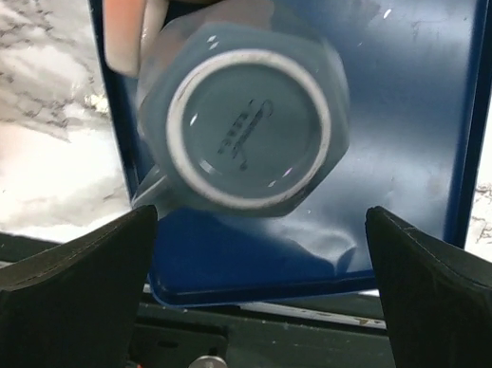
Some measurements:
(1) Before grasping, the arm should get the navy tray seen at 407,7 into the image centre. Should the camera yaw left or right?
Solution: Right
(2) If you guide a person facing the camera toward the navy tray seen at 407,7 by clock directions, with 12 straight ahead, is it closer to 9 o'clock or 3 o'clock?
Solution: 9 o'clock
